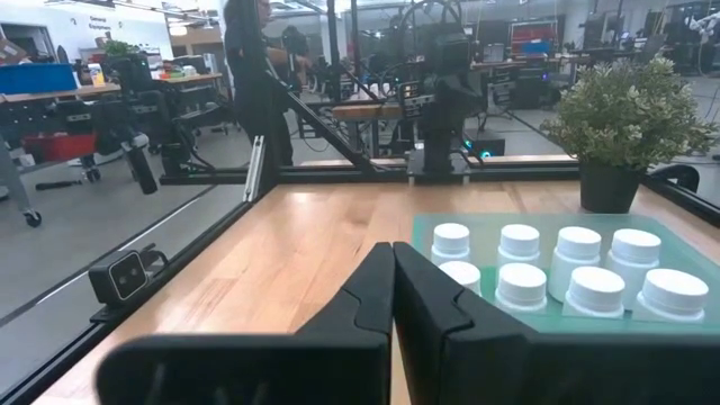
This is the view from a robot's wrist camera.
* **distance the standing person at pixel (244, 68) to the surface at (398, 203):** 409 mm
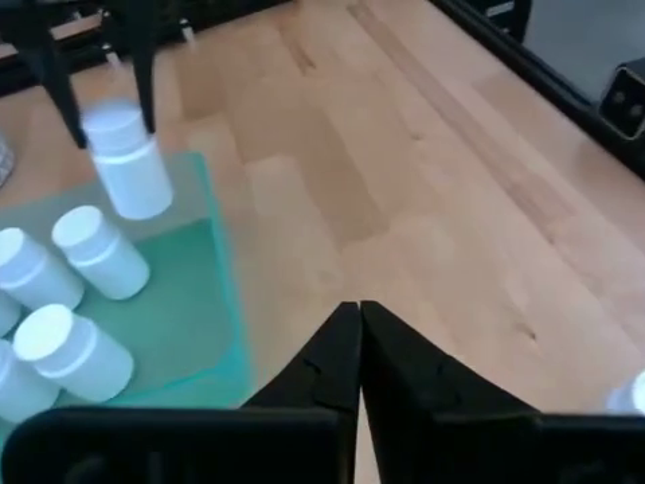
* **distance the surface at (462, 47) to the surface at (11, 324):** 503 mm
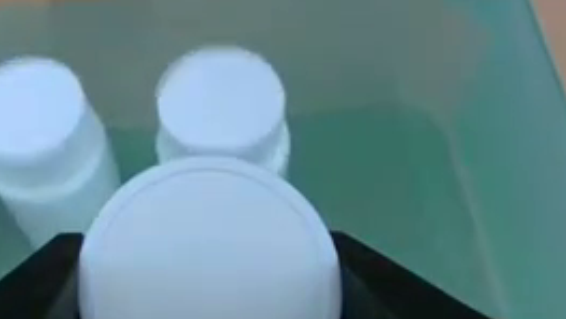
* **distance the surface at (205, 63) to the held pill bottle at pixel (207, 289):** 115 mm
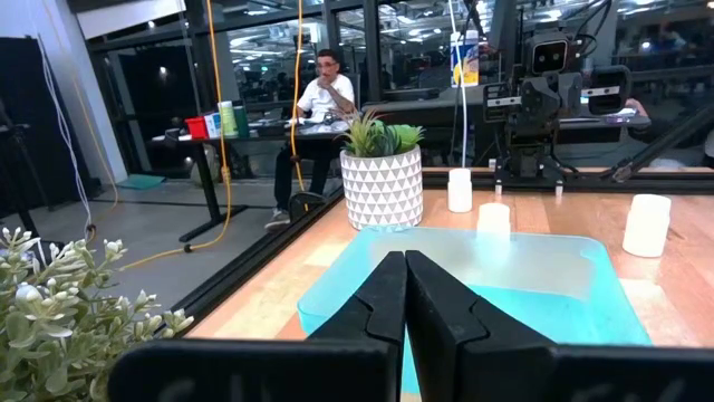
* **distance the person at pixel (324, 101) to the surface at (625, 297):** 2143 mm
